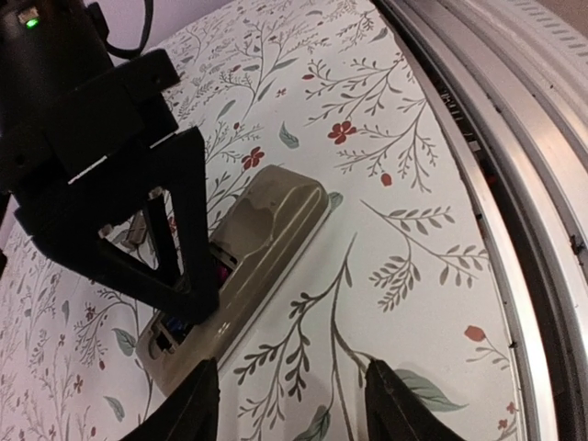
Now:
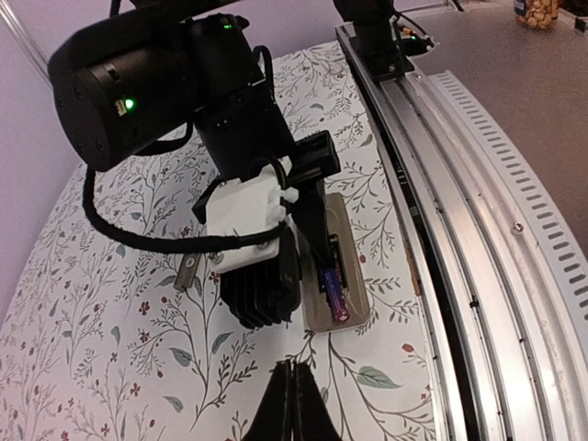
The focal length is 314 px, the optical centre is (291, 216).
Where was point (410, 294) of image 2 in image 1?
[472, 235]
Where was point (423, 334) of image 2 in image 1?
[499, 307]
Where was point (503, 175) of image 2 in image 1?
[578, 64]
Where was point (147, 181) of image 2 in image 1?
hidden
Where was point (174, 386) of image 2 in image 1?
[115, 382]
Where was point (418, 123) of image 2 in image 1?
[447, 12]
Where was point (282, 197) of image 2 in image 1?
out of view
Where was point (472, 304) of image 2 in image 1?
[574, 249]
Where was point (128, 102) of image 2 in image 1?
out of view
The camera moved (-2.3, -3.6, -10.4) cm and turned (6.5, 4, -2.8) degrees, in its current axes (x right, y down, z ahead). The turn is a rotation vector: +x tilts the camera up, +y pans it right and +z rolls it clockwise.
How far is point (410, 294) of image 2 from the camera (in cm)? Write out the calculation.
Same point in image 1: (472, 235)
Lens distortion: too large to triangulate
Estimated depth ≈ 22.9 cm
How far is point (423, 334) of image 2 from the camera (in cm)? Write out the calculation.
Same point in image 1: (499, 307)
Lens distortion: too large to triangulate
Estimated depth ≈ 20.7 cm
